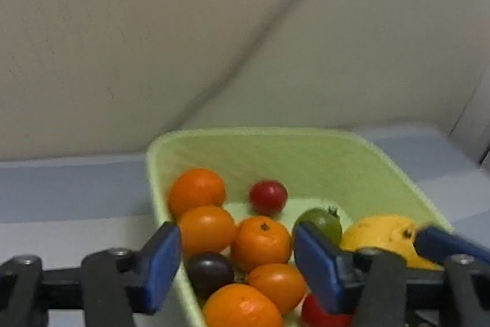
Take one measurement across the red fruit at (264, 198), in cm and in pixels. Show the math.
Actual span ≈ 2.5 cm
Edges: (249, 198), (287, 198)
Span in pixels = 287 − 249 = 38 px
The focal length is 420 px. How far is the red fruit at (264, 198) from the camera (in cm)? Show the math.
Distance = focal length × actual span / span in pixels = 420 × 2.5 / 38 = 27.6 cm
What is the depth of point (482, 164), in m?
0.538
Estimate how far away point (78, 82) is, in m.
0.273
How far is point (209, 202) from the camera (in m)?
0.245
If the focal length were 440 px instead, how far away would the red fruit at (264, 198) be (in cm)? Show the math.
Distance = focal length × actual span / span in pixels = 440 × 2.5 / 38 = 28.9 cm
